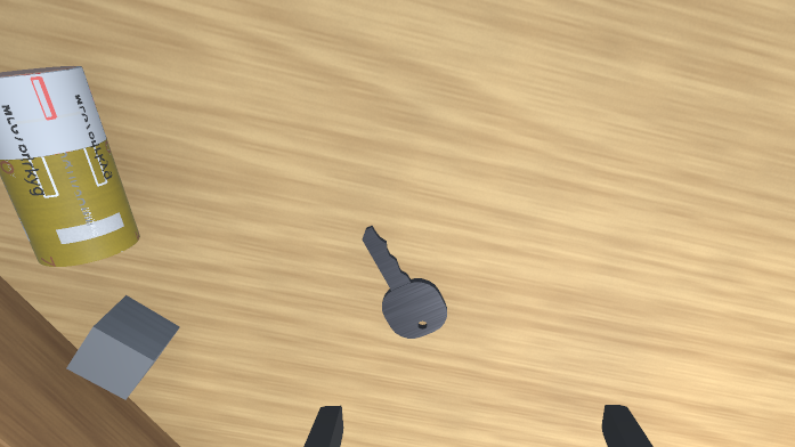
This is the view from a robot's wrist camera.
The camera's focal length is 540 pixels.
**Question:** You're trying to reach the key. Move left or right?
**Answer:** Left

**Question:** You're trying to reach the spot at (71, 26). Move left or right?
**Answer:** Left

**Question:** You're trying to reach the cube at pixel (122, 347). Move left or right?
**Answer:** Left

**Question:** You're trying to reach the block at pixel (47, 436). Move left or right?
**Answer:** Left

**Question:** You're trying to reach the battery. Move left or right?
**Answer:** Left

